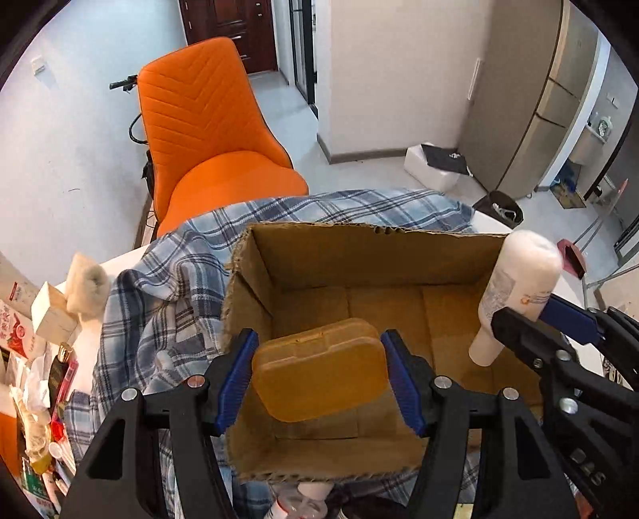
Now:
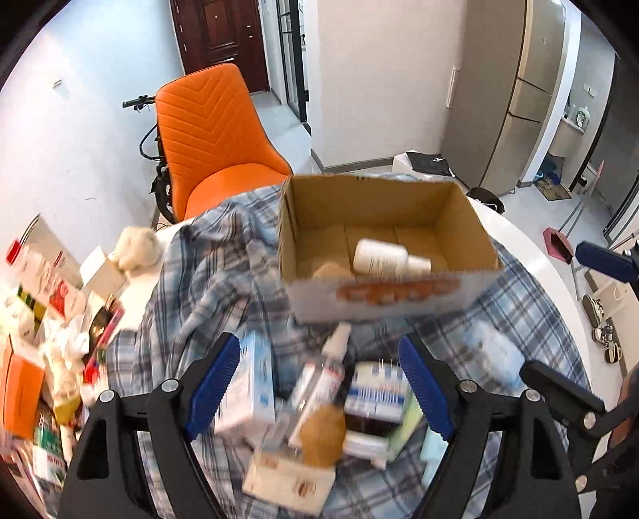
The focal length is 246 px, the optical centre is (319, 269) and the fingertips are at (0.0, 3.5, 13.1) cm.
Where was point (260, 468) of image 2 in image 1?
out of view
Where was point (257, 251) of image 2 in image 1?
[209, 335]
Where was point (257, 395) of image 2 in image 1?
out of view
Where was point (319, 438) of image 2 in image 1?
out of view
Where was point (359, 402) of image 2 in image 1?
out of view
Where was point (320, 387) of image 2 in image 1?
out of view
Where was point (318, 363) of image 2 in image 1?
[292, 508]
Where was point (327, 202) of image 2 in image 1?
[315, 257]
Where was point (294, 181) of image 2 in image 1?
[259, 231]
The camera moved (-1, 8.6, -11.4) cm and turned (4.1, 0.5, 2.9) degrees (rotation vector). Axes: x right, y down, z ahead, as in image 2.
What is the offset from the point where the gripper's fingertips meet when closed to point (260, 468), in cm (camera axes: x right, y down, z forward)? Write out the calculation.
In image 1: out of view, so can't triangulate
Estimated depth ≈ 15.4 cm
Right of the camera ≈ -5.1 cm
Down from the camera ≈ 17.0 cm
Offset = (right, down, depth) − fingertips = (-5.1, 17.0, 15.4) − (0.0, 3.5, 13.1) = (-5.1, 13.5, 2.3) cm
Between the fingers? no
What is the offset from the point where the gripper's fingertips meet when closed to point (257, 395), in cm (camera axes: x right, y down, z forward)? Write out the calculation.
In image 1: out of view, so can't triangulate
Estimated depth ≈ 16.3 cm
Right of the camera ≈ -4.7 cm
Down from the camera ≈ 9.4 cm
Offset = (right, down, depth) − fingertips = (-4.7, 9.4, 16.3) − (0.0, 3.5, 13.1) = (-4.7, 5.9, 3.2) cm
Between the fingers? no
